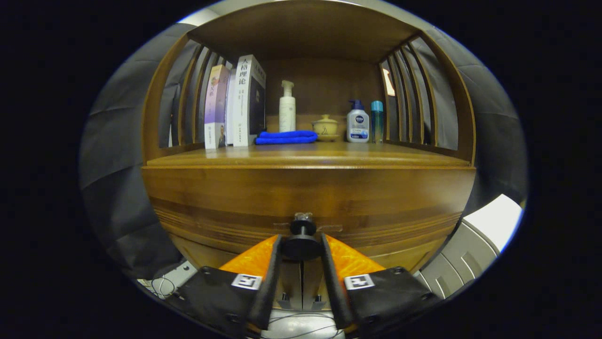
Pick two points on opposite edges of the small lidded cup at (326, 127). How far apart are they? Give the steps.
Actual size ≈ 6.5 cm
Opposite edges: (312, 129), (337, 127)
Apparent size = √((337 − 312)² + (129 − 127)²) = 25 px
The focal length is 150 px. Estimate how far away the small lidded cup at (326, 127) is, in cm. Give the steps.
Distance from the camera = focal length × actual size ÷ apparent size = 150 × 6.5 ÷ 25 = 39.0 cm
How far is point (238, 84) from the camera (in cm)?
25.6
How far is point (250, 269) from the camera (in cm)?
7.7
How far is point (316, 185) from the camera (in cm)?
13.9
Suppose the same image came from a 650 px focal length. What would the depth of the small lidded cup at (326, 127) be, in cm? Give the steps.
Distance from the camera = focal length × actual size ÷ apparent size = 650 × 6.5 ÷ 25 = 169.0 cm
